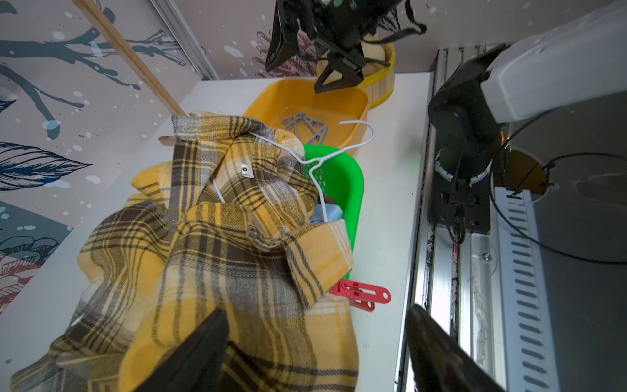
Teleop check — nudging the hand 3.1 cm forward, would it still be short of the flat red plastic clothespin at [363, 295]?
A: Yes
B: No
A

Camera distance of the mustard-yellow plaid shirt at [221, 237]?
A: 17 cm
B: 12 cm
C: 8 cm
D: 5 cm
A

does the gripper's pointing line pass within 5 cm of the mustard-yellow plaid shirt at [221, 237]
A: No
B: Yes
A

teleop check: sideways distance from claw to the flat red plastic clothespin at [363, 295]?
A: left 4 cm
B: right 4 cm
B

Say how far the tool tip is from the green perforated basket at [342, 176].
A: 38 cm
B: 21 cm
B

